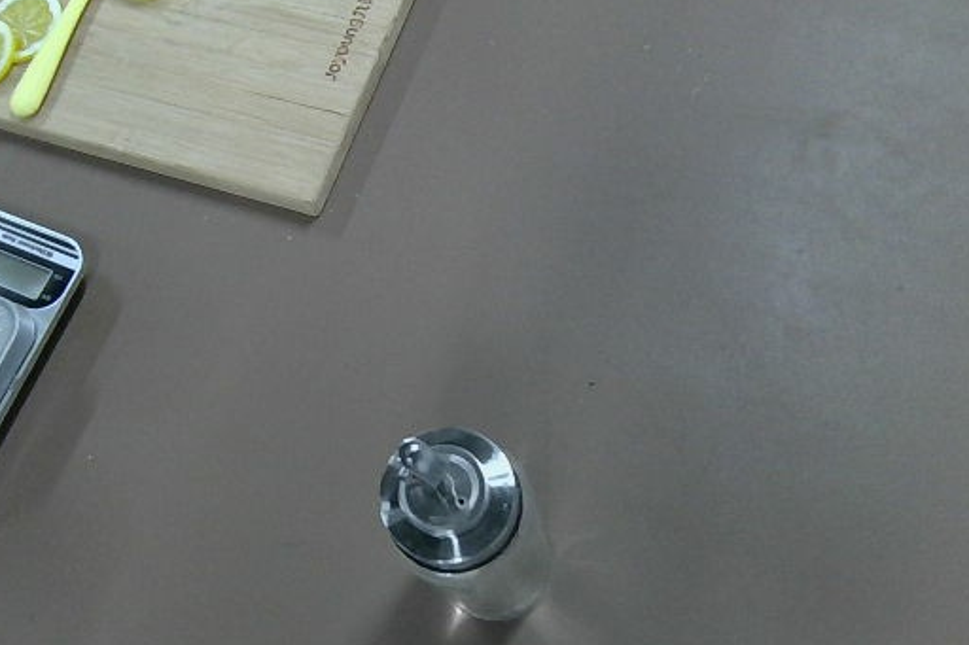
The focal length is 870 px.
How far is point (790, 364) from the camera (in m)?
0.472
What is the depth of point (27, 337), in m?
0.524
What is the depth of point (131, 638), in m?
0.491
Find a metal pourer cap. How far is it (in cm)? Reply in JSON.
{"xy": [451, 485], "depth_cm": 30.8}
